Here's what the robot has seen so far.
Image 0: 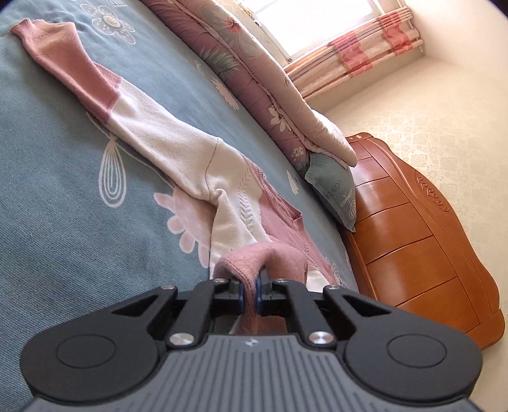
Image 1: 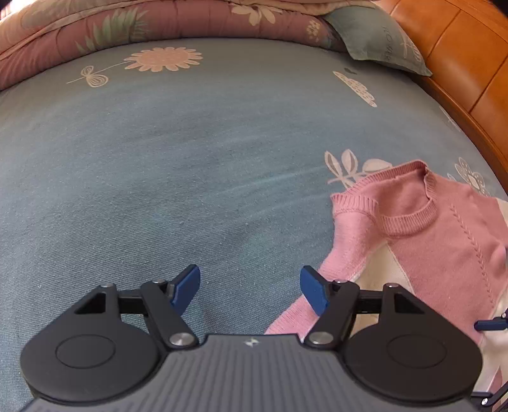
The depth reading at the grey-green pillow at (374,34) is 0.5 meters.
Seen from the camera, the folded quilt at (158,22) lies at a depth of 0.4 meters.
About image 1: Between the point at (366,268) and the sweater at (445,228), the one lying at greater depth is the sweater at (445,228).
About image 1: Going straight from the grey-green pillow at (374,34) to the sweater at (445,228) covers 0.6 meters.
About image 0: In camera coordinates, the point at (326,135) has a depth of 1.0 meters.
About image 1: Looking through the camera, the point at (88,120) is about 0.2 meters away.
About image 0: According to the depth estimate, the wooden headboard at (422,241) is 0.9 meters from the camera.
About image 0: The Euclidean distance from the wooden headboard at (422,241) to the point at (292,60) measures 2.2 meters.
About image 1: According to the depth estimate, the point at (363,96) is 0.4 meters from the camera.
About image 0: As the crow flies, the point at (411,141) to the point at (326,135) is 1.0 meters.
